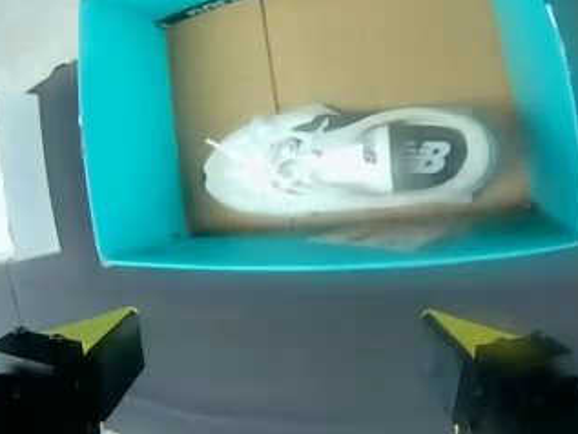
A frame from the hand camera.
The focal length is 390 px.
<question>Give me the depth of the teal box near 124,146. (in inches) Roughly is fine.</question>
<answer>15 inches</answer>
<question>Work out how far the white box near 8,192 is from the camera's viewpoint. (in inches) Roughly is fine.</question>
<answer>20 inches</answer>
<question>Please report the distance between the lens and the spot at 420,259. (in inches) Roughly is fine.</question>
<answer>9 inches</answer>
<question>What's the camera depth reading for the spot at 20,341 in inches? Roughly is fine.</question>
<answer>3 inches</answer>
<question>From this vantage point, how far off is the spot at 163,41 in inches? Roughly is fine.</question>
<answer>17 inches</answer>
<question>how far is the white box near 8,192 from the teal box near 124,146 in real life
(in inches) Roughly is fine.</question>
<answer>12 inches</answer>
